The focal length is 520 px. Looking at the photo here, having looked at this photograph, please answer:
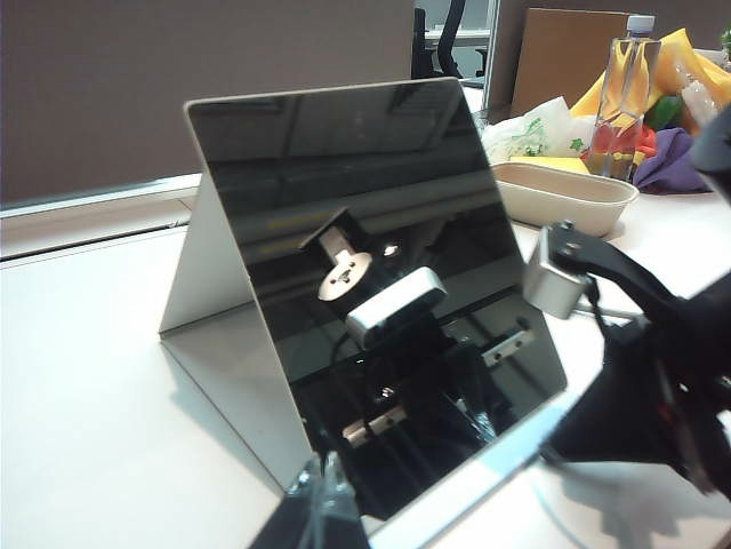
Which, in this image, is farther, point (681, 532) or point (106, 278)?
point (106, 278)

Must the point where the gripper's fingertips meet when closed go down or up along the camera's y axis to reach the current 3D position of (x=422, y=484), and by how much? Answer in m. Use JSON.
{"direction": "down", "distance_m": 0.071}

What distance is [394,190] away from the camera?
30.1 cm

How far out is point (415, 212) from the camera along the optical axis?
0.306 m

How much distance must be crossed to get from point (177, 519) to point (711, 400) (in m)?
0.266

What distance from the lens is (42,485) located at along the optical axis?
0.935 feet

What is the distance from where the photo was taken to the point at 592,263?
244 millimetres

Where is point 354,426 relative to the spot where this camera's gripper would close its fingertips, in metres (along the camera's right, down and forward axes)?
(-0.001, 0.036, 0.162)

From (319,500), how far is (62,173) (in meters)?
0.679

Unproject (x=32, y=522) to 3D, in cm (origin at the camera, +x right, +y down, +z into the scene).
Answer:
(-17.5, 12.6, 26.4)

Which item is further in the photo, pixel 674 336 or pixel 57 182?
pixel 57 182

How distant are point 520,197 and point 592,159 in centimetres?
21.6

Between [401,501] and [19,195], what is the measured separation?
60.0 cm

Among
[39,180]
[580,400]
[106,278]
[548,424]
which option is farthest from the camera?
[39,180]

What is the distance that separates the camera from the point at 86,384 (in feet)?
1.180

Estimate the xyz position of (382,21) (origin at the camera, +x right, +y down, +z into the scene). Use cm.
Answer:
(1.0, -38.8, 79.5)

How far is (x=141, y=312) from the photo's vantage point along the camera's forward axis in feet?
1.457

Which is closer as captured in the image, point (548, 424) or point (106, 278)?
point (548, 424)

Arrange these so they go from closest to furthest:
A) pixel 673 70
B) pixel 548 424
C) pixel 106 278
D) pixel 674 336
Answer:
pixel 674 336, pixel 548 424, pixel 106 278, pixel 673 70

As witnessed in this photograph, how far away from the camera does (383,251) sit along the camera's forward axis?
0.287 meters

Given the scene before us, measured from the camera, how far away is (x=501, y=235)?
33.9 cm

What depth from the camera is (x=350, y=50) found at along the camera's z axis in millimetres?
785

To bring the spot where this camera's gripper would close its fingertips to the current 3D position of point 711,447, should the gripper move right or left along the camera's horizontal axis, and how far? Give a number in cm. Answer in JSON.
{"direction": "right", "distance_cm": 15.4}

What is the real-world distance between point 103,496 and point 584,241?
0.286m

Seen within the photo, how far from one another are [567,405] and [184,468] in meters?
0.244

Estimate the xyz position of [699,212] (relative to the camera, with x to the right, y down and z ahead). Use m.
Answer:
(0.434, -0.085, 0.697)

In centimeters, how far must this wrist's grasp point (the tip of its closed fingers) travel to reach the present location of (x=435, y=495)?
20.9
